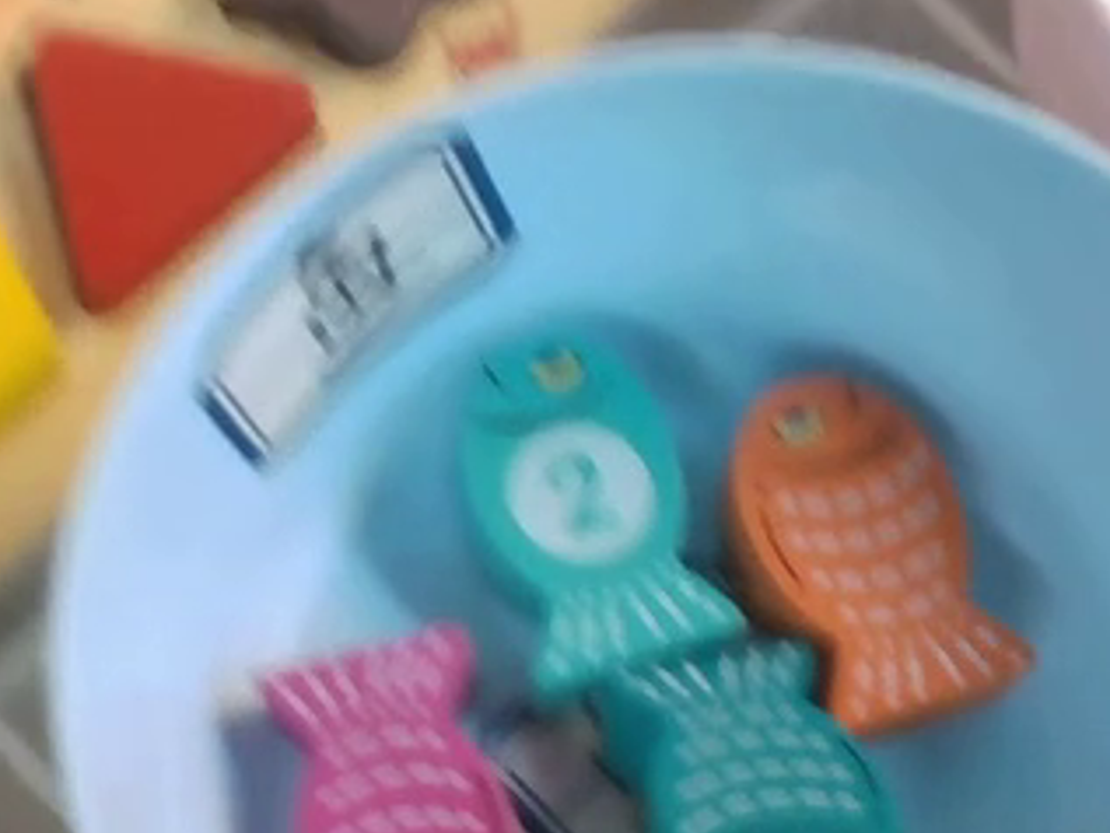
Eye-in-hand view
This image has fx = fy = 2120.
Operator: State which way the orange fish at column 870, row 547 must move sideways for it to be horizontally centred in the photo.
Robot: Left.
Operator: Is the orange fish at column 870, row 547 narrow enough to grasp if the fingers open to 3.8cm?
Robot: Yes.
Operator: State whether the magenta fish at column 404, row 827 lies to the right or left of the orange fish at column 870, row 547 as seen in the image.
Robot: Left.
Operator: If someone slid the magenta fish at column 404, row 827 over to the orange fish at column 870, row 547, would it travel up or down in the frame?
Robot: Up.
